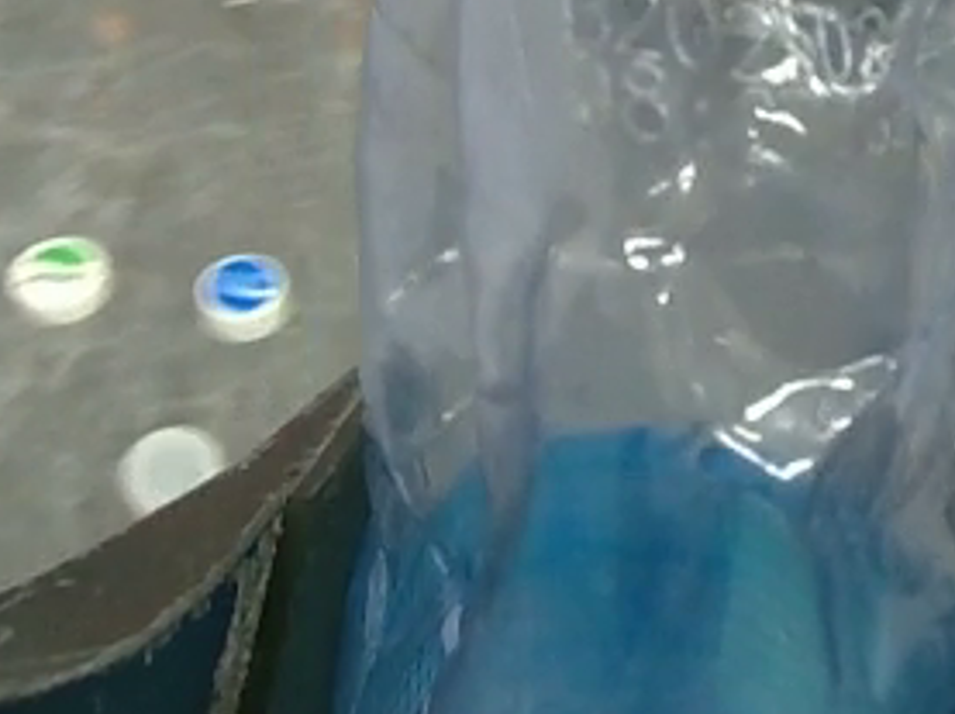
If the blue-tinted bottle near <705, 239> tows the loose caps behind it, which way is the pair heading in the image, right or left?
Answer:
right
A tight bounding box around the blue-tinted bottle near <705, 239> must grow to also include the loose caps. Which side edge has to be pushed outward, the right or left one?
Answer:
left
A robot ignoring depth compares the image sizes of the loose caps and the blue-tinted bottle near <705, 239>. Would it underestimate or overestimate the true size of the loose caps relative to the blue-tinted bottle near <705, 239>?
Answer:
underestimate
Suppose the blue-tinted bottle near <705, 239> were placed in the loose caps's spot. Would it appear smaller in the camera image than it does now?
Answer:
yes
